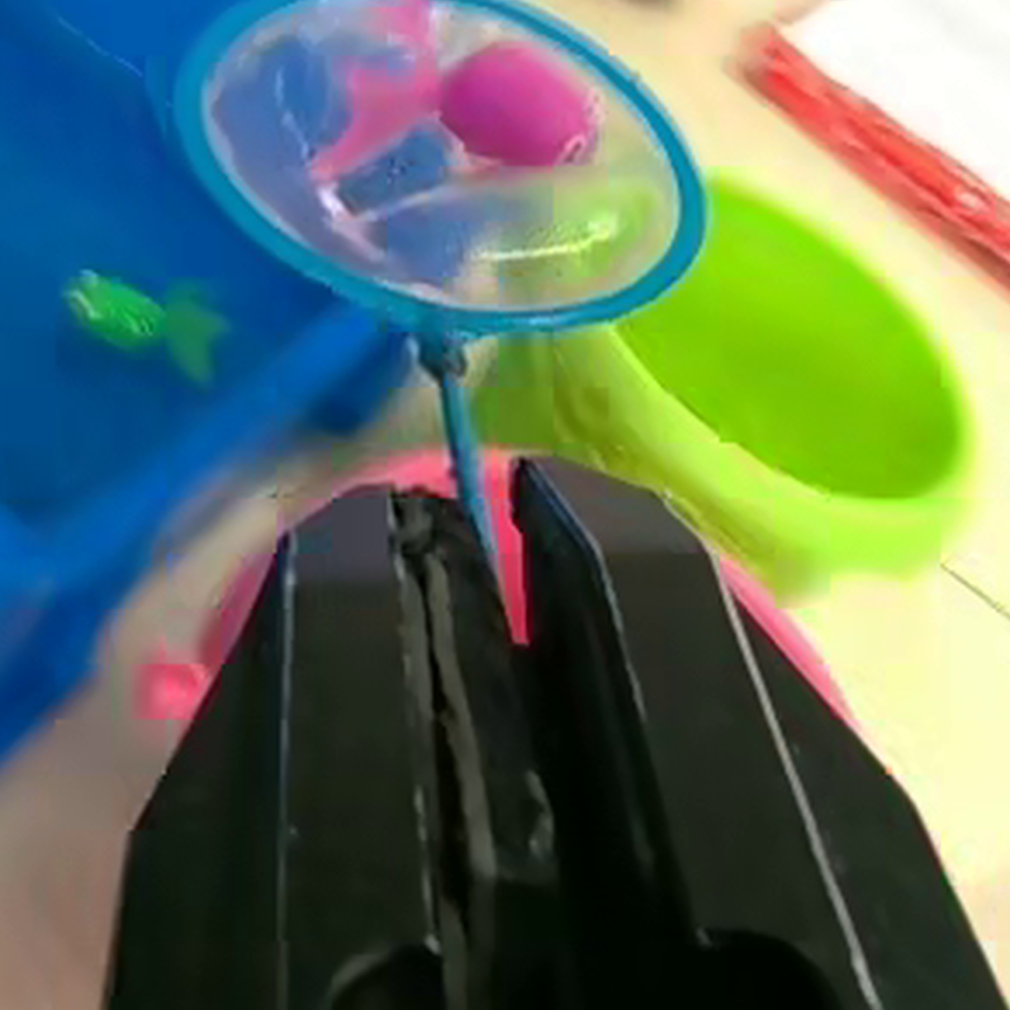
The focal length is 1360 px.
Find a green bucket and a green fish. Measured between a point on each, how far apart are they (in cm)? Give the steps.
Green bucket: at (783, 399), depth ≈ 36.1 cm
Green fish: at (115, 313), depth ≈ 30.3 cm
Gap in the image plane ≈ 16.7 cm
Depth gap = 36.1 - 30.3 = 5.8 cm
Total distance = √(gap in the image plane² + depth gap²) = √(16.7² + 5.8²) = 17.7 cm
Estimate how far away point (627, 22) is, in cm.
53.6
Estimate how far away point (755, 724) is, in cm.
6.4
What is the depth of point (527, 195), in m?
0.19
